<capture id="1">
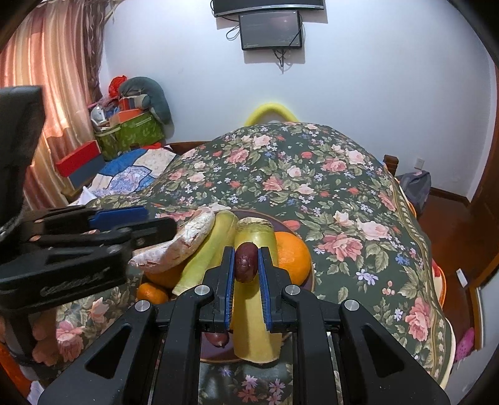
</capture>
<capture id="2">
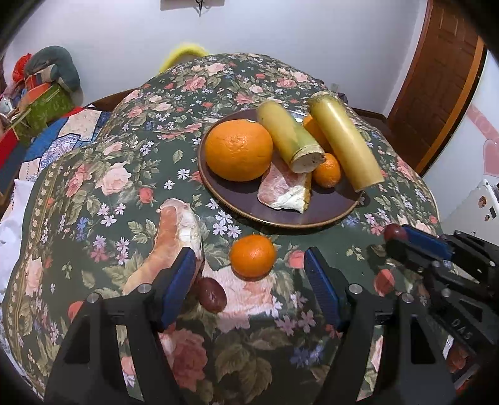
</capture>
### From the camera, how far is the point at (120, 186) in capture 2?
16.9 centimetres.

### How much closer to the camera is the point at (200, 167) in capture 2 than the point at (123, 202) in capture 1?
15.9 centimetres.

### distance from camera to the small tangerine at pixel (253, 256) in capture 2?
12.5 centimetres.

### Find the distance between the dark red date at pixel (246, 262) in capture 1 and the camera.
10.6 centimetres.

